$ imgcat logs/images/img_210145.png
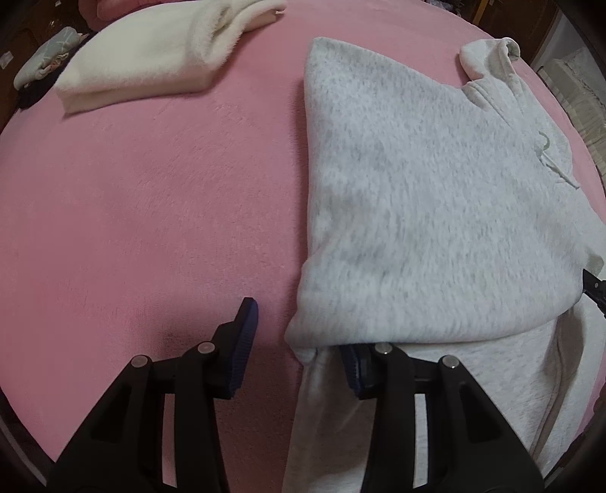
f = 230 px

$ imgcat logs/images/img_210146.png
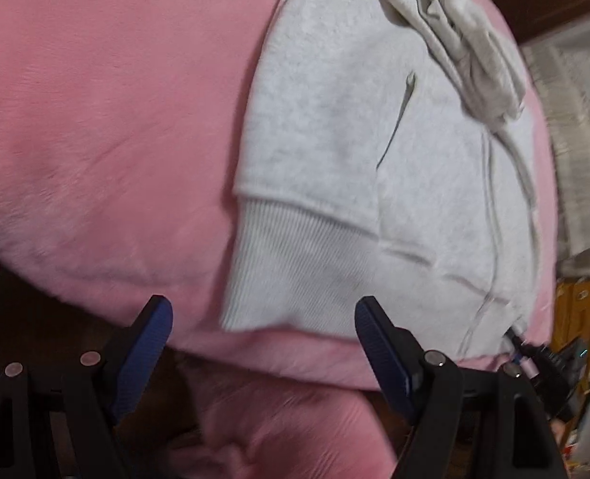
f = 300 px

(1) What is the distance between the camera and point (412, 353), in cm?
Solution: Around 8.0 centimetres
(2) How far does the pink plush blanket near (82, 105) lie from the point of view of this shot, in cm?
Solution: Around 11.5 centimetres
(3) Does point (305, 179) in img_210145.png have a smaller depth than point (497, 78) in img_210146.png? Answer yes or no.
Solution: Yes
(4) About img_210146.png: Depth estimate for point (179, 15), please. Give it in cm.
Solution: Around 14.0 centimetres
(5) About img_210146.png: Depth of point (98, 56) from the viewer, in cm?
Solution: Around 11.6 centimetres
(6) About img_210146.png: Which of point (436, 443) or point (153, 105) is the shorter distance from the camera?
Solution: Point (436, 443)
